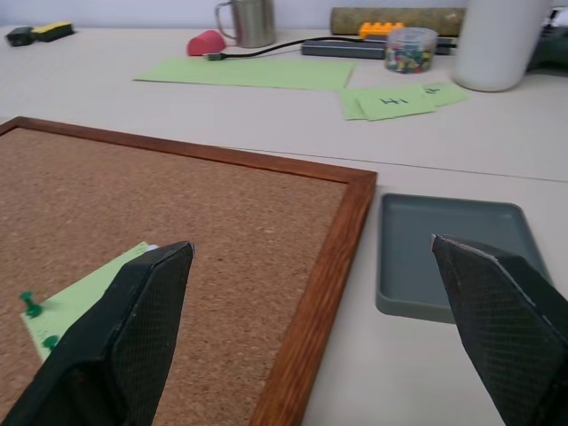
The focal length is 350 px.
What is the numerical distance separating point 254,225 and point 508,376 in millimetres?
176

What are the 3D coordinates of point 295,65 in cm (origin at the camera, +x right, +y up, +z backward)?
(2.3, 21.0, -48.5)

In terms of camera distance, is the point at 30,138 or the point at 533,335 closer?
the point at 533,335

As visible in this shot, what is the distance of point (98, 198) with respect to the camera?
26.6cm

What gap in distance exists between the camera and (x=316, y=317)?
17.5 centimetres

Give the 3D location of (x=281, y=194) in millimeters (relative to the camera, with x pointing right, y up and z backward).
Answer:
(2, 15, -254)

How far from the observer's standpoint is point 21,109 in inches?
16.98

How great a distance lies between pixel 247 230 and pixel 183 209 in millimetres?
54

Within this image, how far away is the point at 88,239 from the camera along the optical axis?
0.233 metres

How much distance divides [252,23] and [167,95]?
202 mm

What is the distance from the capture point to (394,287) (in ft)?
0.627

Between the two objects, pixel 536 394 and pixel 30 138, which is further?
pixel 30 138

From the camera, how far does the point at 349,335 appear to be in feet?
0.578

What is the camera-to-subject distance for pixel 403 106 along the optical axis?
0.366 meters

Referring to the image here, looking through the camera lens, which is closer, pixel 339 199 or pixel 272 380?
pixel 272 380

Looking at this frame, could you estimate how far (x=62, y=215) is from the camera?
25.4cm

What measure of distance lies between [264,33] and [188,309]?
0.494m

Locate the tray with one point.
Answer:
(413,257)
